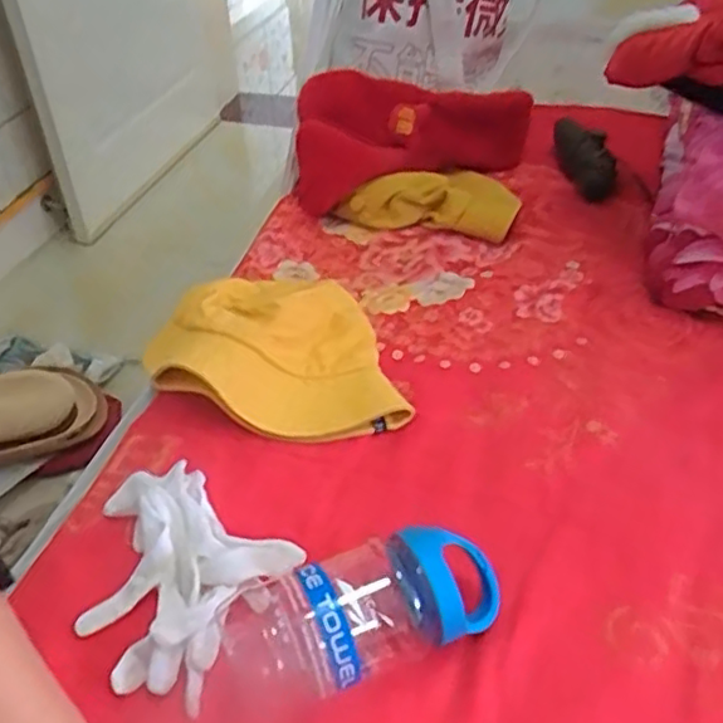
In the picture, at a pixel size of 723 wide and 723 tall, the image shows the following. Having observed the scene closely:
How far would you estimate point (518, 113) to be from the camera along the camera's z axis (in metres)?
0.850

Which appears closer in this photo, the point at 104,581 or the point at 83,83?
the point at 104,581

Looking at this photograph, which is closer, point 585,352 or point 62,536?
point 62,536

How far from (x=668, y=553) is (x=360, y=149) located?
1.639 ft

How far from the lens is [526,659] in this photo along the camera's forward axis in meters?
0.466

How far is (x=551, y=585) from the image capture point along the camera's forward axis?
1.641 ft

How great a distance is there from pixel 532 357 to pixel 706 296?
0.552 feet

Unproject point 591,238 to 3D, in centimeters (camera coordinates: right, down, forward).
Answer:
(24.1, -13.0, 78.3)

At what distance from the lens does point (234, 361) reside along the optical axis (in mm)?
615

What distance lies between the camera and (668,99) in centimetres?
93.9

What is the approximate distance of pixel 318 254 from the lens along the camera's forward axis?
78.1cm

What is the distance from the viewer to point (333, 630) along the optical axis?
1.373ft

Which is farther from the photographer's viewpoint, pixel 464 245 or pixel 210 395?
pixel 464 245

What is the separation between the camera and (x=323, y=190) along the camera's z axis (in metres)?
0.810

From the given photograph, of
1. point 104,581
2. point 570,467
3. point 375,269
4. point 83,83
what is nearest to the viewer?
point 104,581

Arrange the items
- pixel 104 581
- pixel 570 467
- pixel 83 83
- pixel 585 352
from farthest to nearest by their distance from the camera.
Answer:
1. pixel 83 83
2. pixel 585 352
3. pixel 570 467
4. pixel 104 581

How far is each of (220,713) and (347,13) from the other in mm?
756

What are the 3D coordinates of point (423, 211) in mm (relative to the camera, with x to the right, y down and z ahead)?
(66, -162, 799)

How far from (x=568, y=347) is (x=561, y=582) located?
0.761 feet

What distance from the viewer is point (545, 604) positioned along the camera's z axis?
49.0 centimetres

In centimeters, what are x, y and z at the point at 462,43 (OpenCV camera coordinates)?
(11.7, -37.1, 85.8)

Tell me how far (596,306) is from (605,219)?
14.3 cm

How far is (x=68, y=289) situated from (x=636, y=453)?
153.9 centimetres
